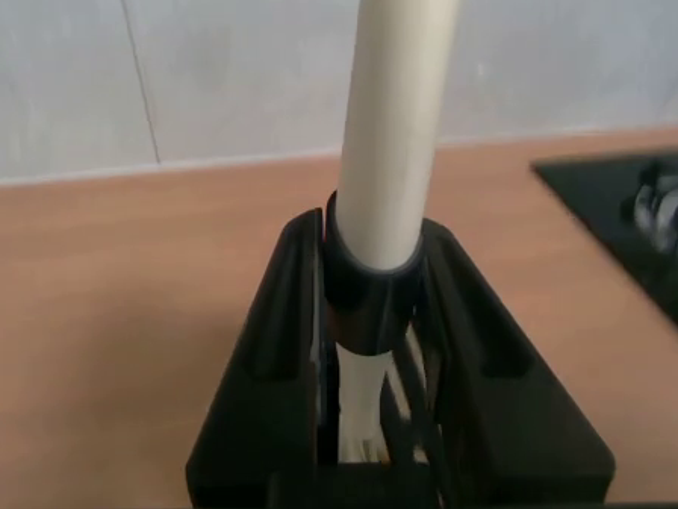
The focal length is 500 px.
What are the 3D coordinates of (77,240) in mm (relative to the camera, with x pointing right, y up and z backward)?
(-278, 15, -512)

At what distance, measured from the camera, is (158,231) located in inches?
21.19

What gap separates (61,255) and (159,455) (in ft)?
0.825

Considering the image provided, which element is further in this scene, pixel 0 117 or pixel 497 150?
pixel 497 150

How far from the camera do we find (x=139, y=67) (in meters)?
0.550

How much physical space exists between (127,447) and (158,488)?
1.61 inches

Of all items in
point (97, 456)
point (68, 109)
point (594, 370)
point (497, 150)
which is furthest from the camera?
point (497, 150)

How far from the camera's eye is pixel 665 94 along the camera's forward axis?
0.832 meters

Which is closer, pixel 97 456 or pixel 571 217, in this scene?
pixel 97 456

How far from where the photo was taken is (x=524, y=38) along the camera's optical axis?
670 mm

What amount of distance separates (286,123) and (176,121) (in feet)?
0.468

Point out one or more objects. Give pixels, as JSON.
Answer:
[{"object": "cream handle", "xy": [401, 112]}]

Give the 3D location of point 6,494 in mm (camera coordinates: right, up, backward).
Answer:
(-228, -165, -326)

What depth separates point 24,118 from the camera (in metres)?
0.552

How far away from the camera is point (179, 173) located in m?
0.620

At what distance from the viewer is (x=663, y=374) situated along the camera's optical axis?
16.51 inches

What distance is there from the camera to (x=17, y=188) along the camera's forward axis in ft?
1.837

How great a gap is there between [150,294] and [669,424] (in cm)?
47.5
